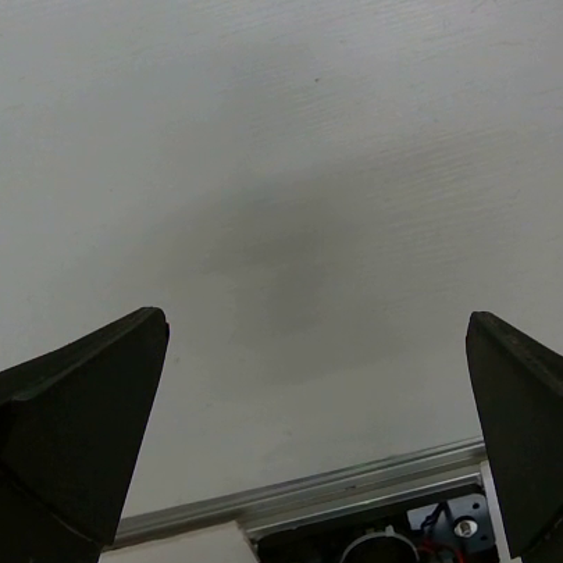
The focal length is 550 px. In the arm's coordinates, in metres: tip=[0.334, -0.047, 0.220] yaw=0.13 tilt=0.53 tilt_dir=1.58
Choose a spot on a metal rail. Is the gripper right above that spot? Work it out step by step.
Metal rail: at (403, 477)
Spot straight below the gripper: (304, 170)
Offset right in the picture ≈ 0.076 m
Offset up in the picture ≈ -0.257 m
Picture right, in the arm's axes = (cos(yaw), sin(yaw)) = (cos(0.13), sin(0.13)) = (0.992, 0.130)
Picture up, in the arm's axes = (-sin(yaw), cos(yaw)) = (-0.130, 0.992)
Move = offset right * picture right + offset up * picture up = 0.076 * (0.992, 0.130) + (-0.257) * (-0.130, 0.992) = (0.109, -0.245) m
New position = tip + move = (0.334, -0.047) + (0.109, -0.245) = (0.443, -0.292) m
Length of the move = sqrt(0.109^2 + (-0.245)^2) = 0.268 m
Lined up (within 0.02 m)? 0.268 >= 0.02, so no
